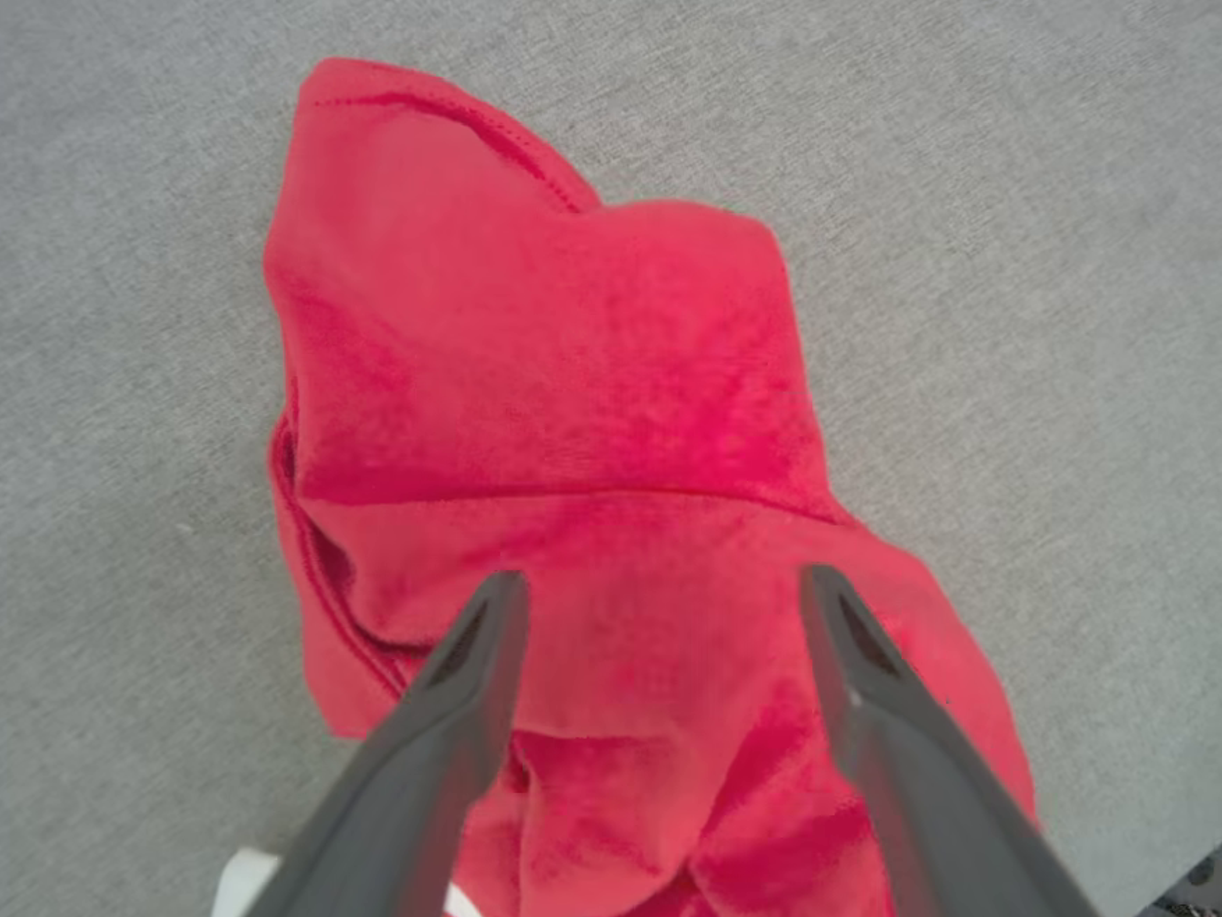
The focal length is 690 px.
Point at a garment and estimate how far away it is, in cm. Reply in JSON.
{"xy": [545, 424], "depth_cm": 15.8}
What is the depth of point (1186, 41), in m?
0.229
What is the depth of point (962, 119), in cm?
21.2
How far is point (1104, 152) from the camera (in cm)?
22.0
